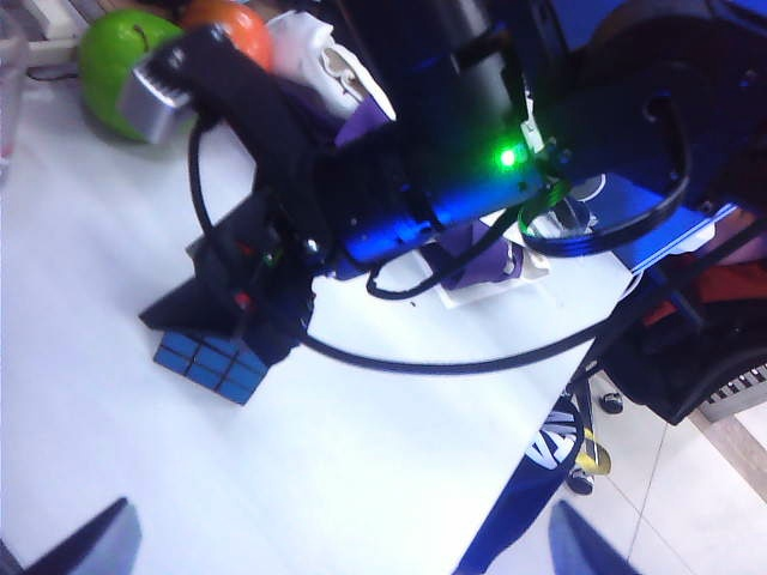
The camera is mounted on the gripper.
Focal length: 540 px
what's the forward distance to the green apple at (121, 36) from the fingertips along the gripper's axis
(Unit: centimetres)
30cm forward.

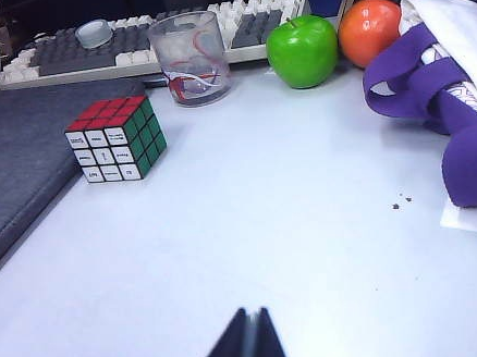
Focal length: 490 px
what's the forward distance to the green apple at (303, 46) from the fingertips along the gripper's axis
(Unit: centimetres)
42cm forward.

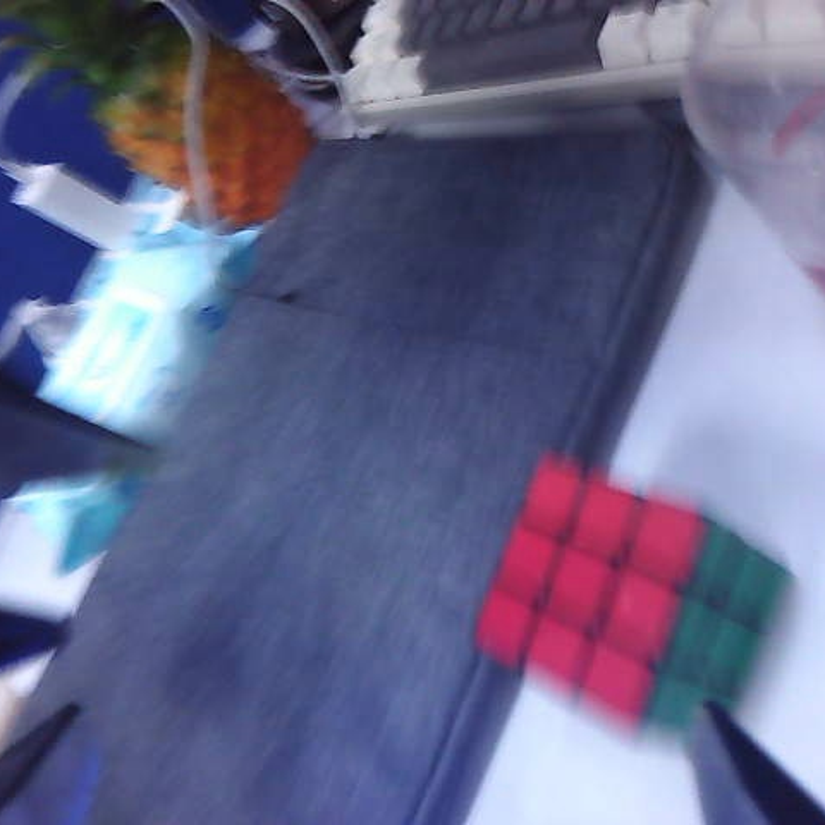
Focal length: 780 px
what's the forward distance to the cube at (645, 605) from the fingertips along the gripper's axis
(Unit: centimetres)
8cm forward.

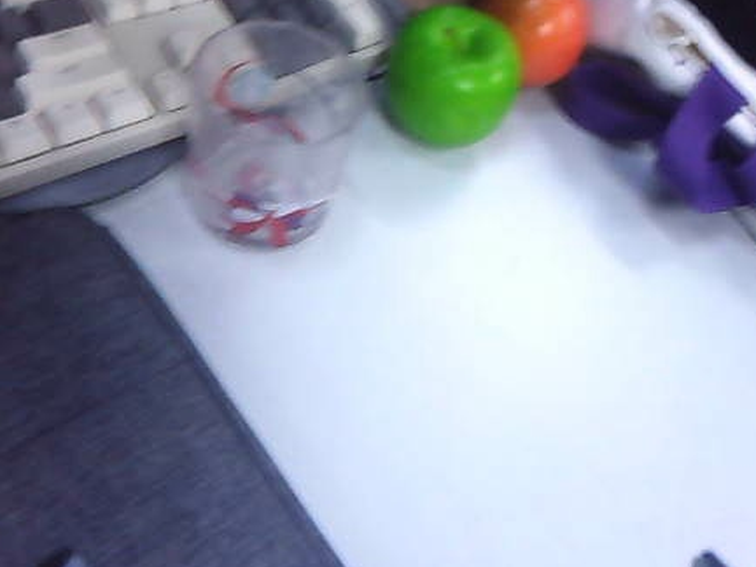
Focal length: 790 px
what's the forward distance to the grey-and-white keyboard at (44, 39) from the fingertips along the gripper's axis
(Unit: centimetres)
31cm forward.

